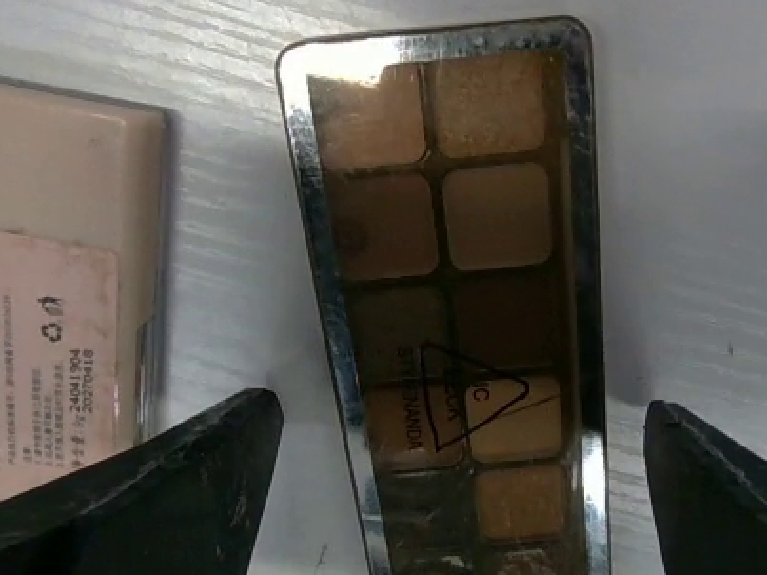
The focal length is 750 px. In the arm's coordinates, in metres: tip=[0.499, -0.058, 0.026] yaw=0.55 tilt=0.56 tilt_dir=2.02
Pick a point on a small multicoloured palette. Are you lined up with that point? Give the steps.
Small multicoloured palette: pixel (442, 143)
Where the gripper would land: (456, 413)
Error right in the image ≈ -0.003 m
Error up in the image ≈ 0.053 m
Image right, in the arm's axes = (cos(yaw), sin(yaw)) = (cos(0.55), sin(0.55)) = (0.853, 0.523)
Image up, in the arm's axes = (-sin(yaw), cos(yaw)) = (-0.523, 0.853)
Move = error right · image right + error up · image up = -0.003 · (0.853, 0.523) + 0.053 · (-0.523, 0.853) = (-0.030, 0.044) m
Goal = tip + move = (0.499, -0.058) + (-0.030, 0.044) = (0.469, -0.014) m
Distance to move = √((-0.030)² + 0.044²) = 0.053 m
Lined up (within 0.02 m)? 0.053 ≥ 0.02, so no
